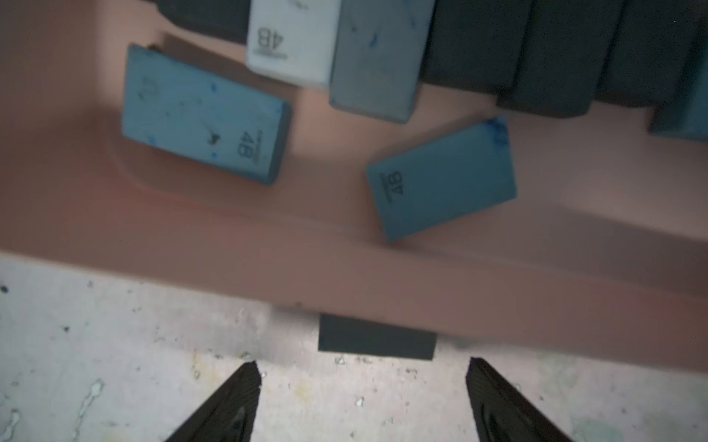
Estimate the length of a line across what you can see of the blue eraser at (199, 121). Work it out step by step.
True span ≈ 2.5 cm
Opposite edges: (187, 157), (215, 74)
Span in pixels = √((215 − 187)² + (157 − 74)²) = 88 px
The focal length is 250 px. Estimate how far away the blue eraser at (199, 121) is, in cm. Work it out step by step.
Distance = focal length × true span / span in pixels = 250 × 2.5 / 88 = 7.1 cm
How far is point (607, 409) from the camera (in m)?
0.114
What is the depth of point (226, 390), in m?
0.077
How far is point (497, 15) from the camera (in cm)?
6.9
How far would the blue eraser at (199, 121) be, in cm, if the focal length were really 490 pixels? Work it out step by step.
Distance = focal length × true span / span in pixels = 490 × 2.5 / 88 = 13.9 cm
